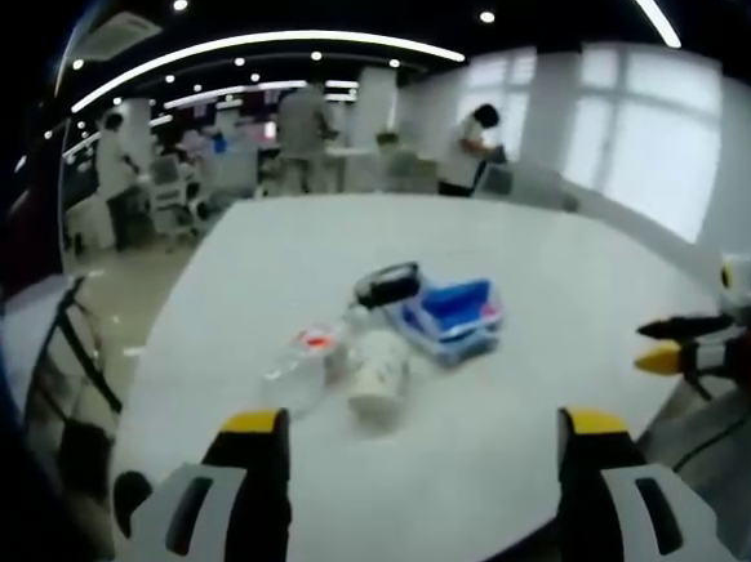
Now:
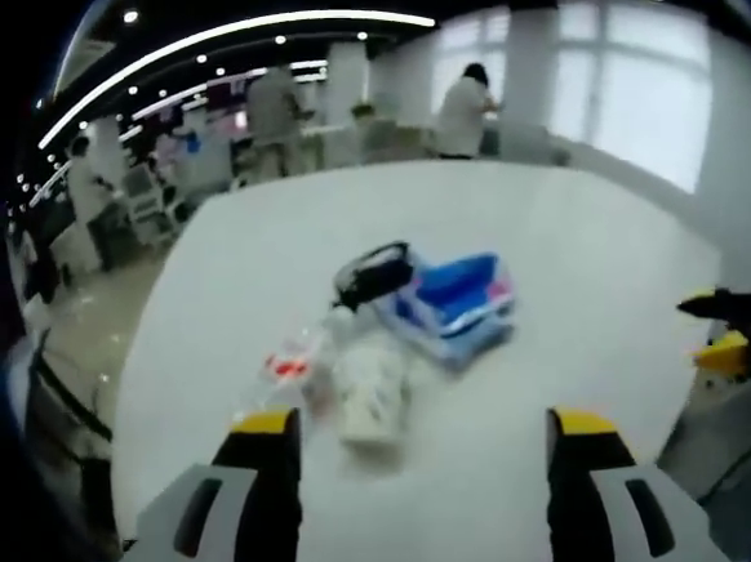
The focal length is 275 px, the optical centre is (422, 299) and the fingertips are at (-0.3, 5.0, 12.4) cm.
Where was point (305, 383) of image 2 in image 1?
[328, 356]
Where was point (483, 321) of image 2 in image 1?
[474, 333]
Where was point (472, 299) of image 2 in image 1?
[468, 315]
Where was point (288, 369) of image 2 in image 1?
[318, 342]
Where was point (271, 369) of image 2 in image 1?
[303, 341]
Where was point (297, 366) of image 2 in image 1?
[325, 341]
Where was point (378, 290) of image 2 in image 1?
[390, 299]
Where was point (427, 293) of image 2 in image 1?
[430, 305]
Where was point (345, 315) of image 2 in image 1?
[362, 312]
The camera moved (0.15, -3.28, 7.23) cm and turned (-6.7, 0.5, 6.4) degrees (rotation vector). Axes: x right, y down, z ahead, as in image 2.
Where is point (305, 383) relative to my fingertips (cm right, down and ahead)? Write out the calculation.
In image 1: (328, 356)
Lens distortion: too large to triangulate
Estimated depth ≈ 20.7 cm
Right of the camera ≈ -9.8 cm
Down from the camera ≈ 7.0 cm
From the fingertips = (right, down, depth) − fingertips = (-9.8, 7.0, 20.7) − (-0.3, 5.0, 12.4) = (-9.5, 2.0, 8.3) cm
Would the fingertips close on that exact spot? no
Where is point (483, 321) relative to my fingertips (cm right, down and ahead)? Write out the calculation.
In image 1: (474, 333)
Lens distortion: small
With the camera's turn undone = (474, 333) rotated by (6.7, -0.5, -6.4) degrees = (473, 295)
Disparity in y = 295 − 321 = -26 px
Pixels from centre = 295 − 299 = -4 px
Depth = (focal length × move down − pixels from centre × move ahead) / disparity = (275 × (-3.28) − (-4) × 7.23) / (-26) = (-902 − (-28.92)) / (-26) = -873.08 / (-26) = 33.6 cm
Right of the camera = (x − centre x) × depth / focal length = (483 − 422) × 33.6 / 275 = 7.5 cm
Down from the camera = (y − centre y) × depth / focal length = (321 − 299) × 33.6 / 275 = 2.7 cm
From the fingertips = (right, down, depth) − fingertips = (7.5, 2.7, 33.6) − (-0.3, 5.0, 12.4) = (7.8, -2.3, 21.2) cm
Would the fingertips close on that exact spot? no
